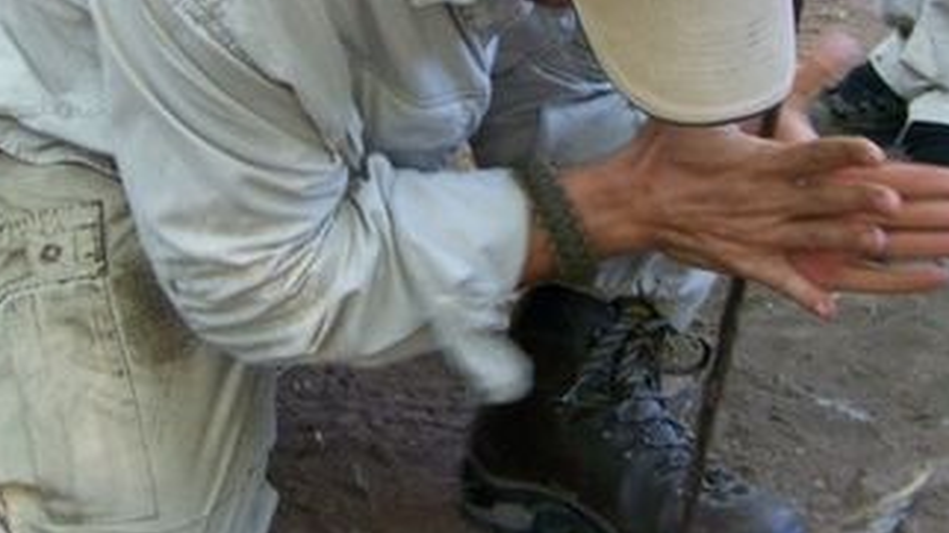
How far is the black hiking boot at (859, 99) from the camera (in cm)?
375.4
